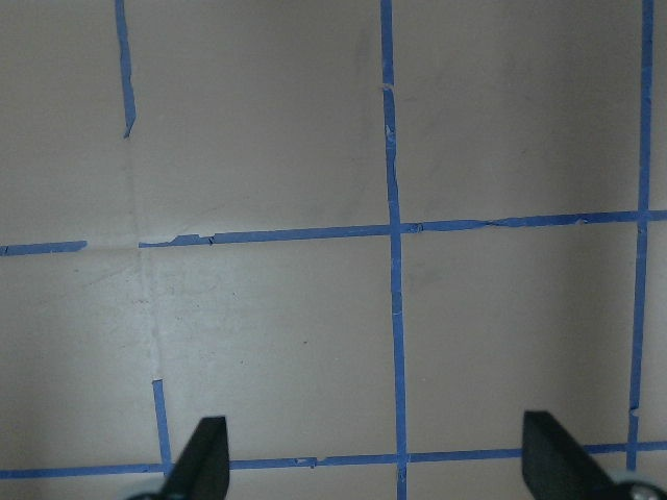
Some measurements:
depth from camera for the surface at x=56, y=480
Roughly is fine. 51cm.
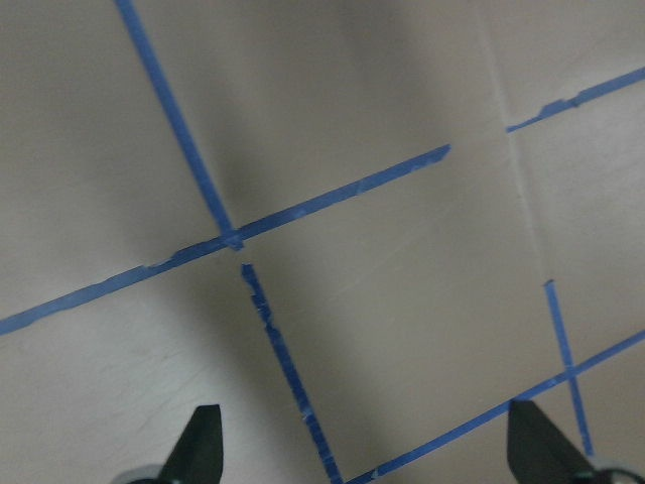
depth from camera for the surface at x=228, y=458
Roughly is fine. 37cm.
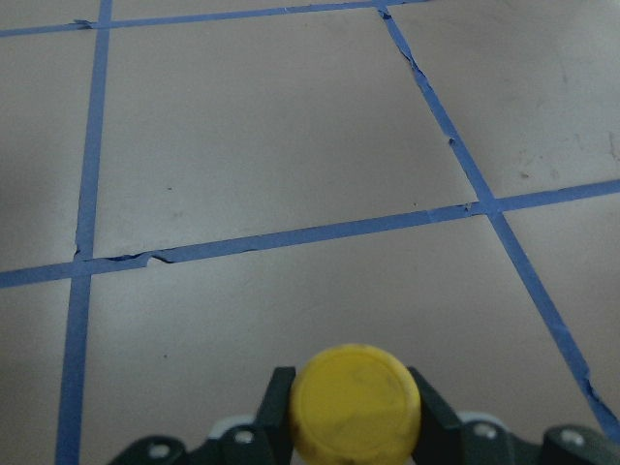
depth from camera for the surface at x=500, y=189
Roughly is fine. 29cm.
